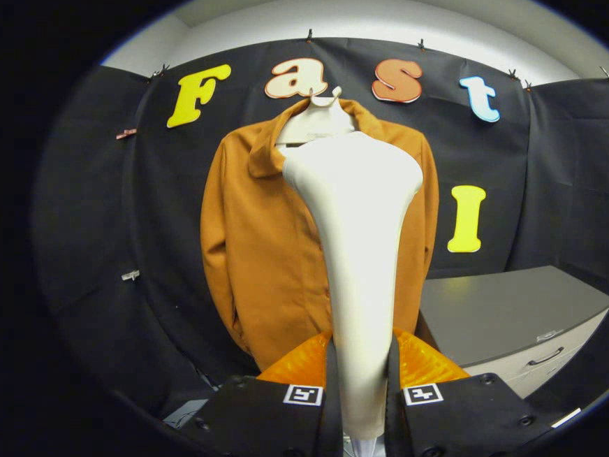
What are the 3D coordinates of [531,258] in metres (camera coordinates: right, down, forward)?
(1.025, 0.162, 0.655)

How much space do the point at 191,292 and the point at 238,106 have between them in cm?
88.0

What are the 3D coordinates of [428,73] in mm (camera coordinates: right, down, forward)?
(441, -751, 624)

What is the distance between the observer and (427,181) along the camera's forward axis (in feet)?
1.17

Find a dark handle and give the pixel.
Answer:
[545, 356]

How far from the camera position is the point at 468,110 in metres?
0.64

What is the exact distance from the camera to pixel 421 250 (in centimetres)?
35.6

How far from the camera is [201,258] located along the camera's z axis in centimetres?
85.7

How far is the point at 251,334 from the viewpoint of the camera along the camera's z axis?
0.42 meters

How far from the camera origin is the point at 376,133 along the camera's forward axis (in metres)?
0.34

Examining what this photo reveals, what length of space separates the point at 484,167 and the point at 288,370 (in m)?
1.02

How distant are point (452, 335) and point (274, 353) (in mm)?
358

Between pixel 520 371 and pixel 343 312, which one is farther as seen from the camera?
pixel 520 371

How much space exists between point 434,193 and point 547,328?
37.0 cm

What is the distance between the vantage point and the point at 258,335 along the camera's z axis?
16.67 inches

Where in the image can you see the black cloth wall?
(577,173)

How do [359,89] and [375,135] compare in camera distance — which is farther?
[359,89]

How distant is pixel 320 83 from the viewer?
69.7cm

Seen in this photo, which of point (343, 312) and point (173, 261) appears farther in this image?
point (173, 261)

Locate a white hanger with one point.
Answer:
(318,121)
